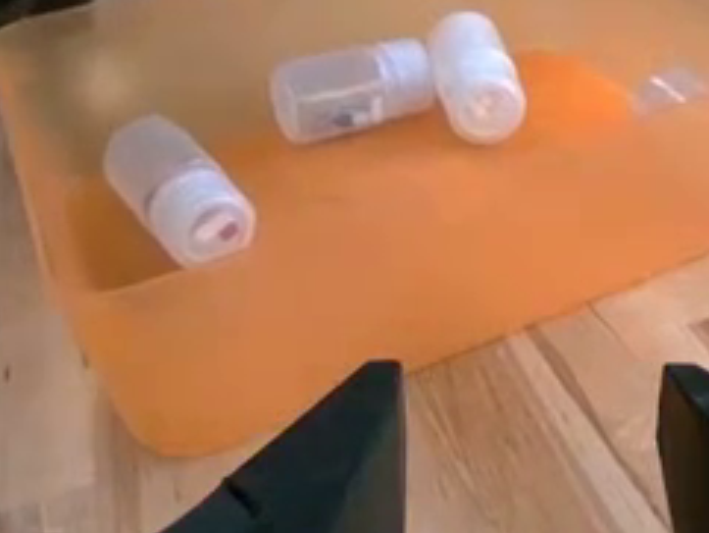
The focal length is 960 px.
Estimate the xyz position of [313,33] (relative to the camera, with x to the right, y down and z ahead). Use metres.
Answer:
(-0.015, -0.092, 0.377)

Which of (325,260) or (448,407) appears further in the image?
(448,407)

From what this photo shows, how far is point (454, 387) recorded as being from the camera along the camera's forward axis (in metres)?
0.278

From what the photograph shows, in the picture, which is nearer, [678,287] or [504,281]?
[504,281]

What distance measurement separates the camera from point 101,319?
221mm

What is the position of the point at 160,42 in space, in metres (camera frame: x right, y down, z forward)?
(-0.070, -0.083, 0.357)

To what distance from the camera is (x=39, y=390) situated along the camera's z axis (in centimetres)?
30.1

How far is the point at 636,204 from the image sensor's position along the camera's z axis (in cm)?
27.4

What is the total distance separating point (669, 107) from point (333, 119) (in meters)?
0.156

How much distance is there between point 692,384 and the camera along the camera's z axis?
9.6 cm

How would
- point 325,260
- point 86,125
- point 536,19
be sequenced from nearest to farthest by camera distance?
point 325,260, point 86,125, point 536,19

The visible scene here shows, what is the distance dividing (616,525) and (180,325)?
4.61 inches

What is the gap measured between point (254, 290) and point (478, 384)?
81mm

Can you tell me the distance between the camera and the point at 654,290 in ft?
0.990

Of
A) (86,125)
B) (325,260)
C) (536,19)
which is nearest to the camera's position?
(325,260)

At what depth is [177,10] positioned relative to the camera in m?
0.355

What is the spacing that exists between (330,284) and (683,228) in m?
0.123

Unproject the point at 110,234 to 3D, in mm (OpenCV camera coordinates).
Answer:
(-84, -12, 345)

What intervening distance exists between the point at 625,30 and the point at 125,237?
0.209 meters

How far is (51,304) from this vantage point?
0.335 m

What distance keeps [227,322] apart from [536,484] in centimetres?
9.0

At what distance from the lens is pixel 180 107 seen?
372mm

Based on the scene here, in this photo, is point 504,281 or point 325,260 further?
point 504,281
